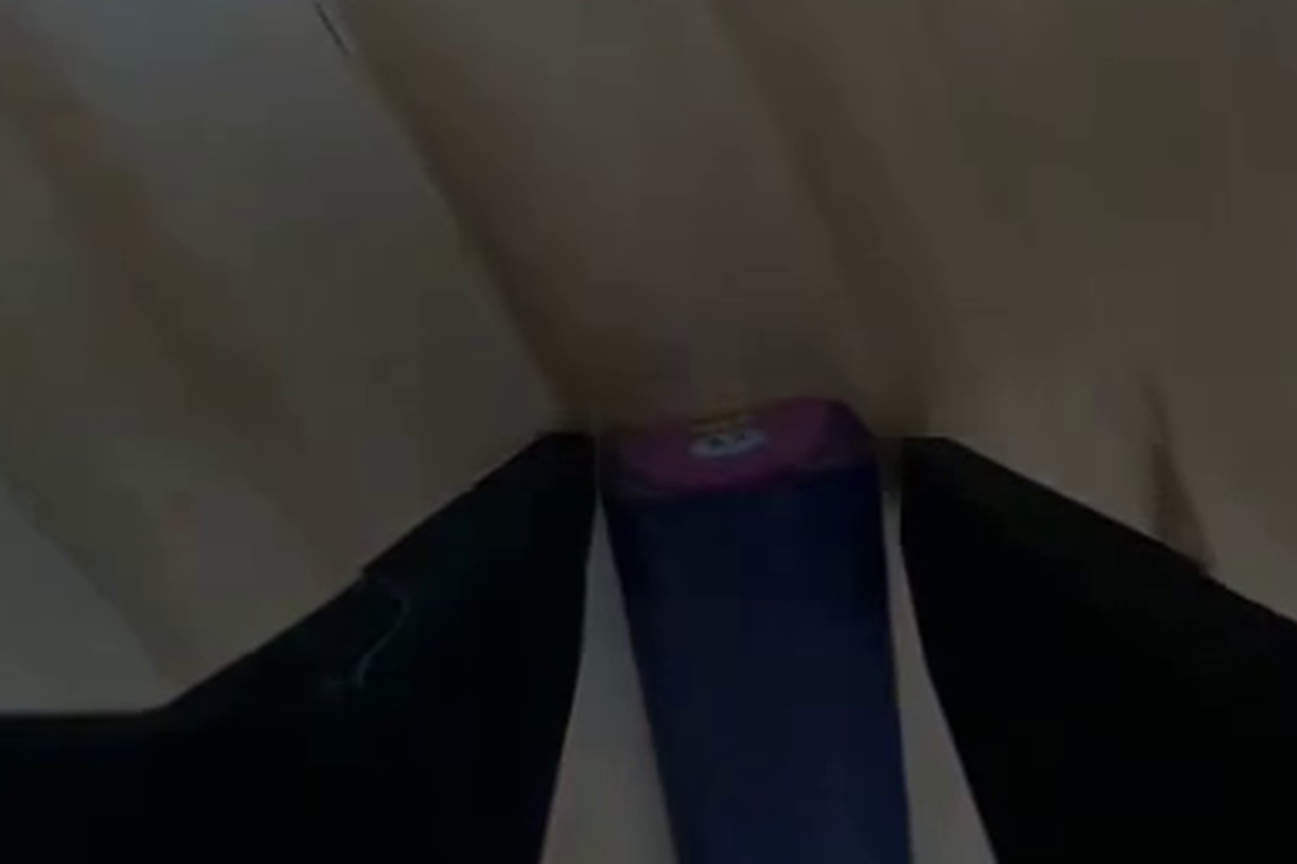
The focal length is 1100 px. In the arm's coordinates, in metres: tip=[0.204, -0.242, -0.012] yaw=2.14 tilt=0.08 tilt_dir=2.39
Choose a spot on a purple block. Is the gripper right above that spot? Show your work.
Purple block: at (729, 567)
Going straight down, the gripper lands at: (746, 481)
Error right in the image ≈ -0.003 m
Error up in the image ≈ -0.003 m
Image right, in the arm's axes = (cos(yaw), sin(yaw)) = (cos(2.14), sin(2.14)) = (-0.539, 0.842)
Image up, in the arm's axes = (-sin(yaw), cos(yaw)) = (-0.842, -0.539)
Move = error right * image right + error up * image up = -0.003 * (-0.539, 0.842) + (-0.003) * (-0.842, -0.539) = (0.004, -0.001) m
Goal = tip + move = (0.204, -0.242) + (0.004, -0.001) = (0.208, -0.243) m
Length of the move = sqrt(0.004^2 + (-0.001)^2) = 0.004 m
Lined up (within 0.02 m)? 0.004 < 0.02, so yes
